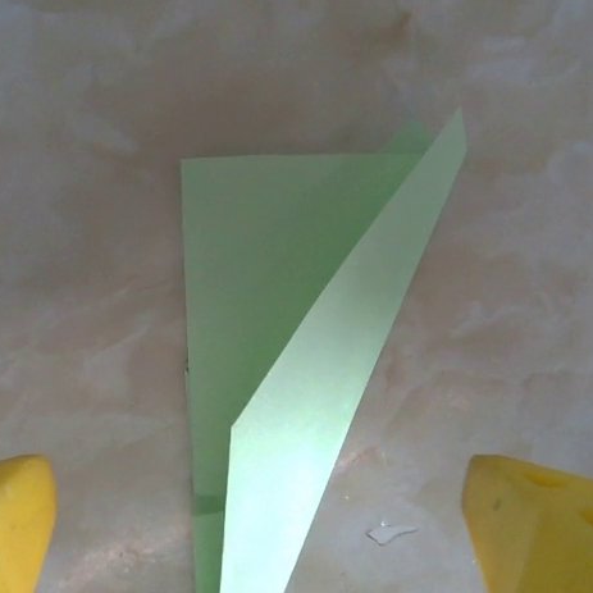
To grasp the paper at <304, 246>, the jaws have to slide right.
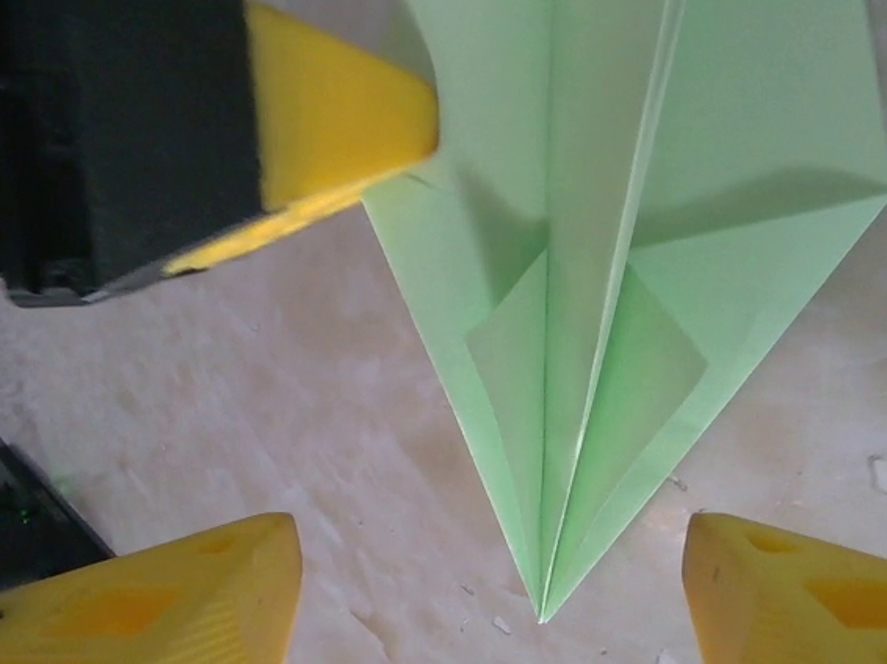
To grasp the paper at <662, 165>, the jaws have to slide right.
